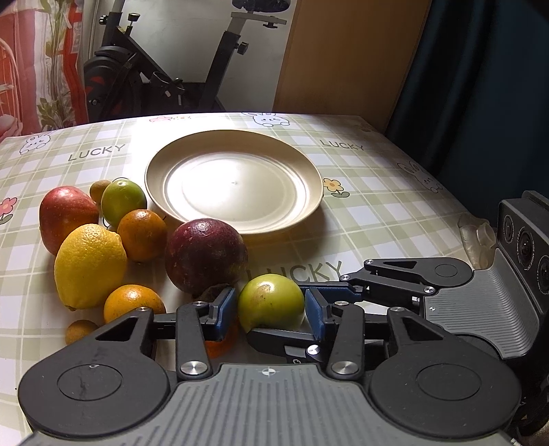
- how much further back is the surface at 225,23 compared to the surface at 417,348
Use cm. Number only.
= 85.6
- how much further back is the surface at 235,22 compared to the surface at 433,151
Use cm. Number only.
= 19.9
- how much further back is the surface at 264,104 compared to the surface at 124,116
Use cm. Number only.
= 29.3
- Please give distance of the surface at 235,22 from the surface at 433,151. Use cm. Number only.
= 79.4
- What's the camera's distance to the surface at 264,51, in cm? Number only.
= 105.1
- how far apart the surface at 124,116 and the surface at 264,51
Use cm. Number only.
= 74.9
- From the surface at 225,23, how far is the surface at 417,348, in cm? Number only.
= 136.7
